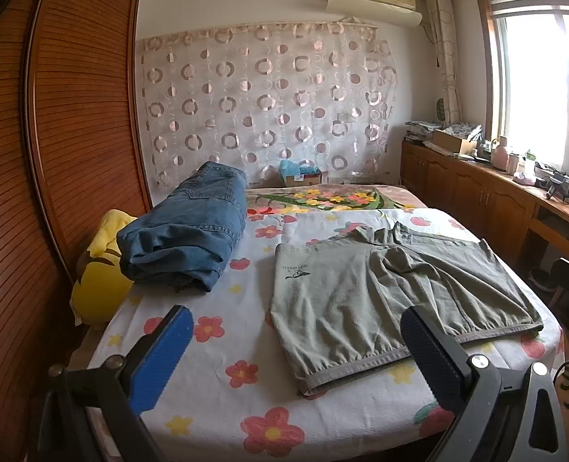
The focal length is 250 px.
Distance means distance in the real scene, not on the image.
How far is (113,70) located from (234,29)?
1274 millimetres

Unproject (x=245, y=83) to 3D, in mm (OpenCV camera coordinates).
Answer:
(-332, -1205, 1780)

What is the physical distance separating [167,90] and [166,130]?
35.7 centimetres

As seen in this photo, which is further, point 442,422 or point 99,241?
point 99,241

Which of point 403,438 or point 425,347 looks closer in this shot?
point 425,347

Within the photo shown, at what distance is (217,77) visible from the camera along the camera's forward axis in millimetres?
1725

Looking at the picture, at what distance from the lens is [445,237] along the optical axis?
0.439 meters

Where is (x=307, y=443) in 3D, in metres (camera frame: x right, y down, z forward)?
(0.017, 0.181, 0.155)

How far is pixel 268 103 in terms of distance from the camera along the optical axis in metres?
1.886

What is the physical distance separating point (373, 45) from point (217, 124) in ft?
5.044

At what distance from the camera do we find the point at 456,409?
0.155 feet

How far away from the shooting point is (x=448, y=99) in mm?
1590

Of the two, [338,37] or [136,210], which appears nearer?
[136,210]

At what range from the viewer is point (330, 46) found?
166.0 centimetres

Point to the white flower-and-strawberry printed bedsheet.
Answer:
(218, 389)

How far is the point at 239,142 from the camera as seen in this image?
6.598ft

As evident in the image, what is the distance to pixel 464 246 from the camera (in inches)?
15.77

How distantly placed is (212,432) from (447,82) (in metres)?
2.471
